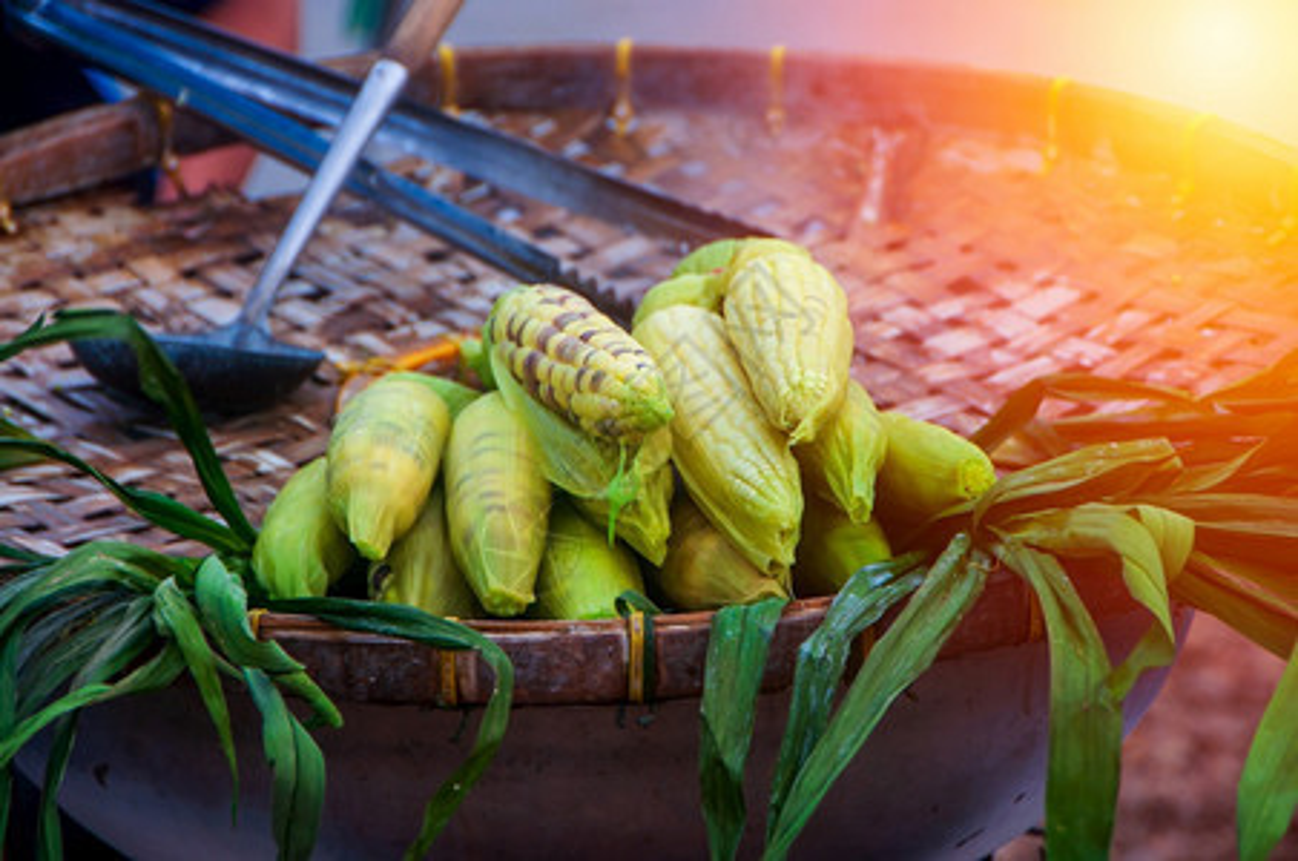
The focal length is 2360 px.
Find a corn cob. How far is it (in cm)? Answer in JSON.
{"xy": [725, 437], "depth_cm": 139.9}
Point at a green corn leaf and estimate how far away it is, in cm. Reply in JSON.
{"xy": [834, 661], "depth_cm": 131.4}
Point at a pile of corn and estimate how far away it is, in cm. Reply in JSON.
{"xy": [627, 457], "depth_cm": 137.7}
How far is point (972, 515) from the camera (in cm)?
141.9
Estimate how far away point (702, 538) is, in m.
1.406
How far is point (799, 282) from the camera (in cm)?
149.5
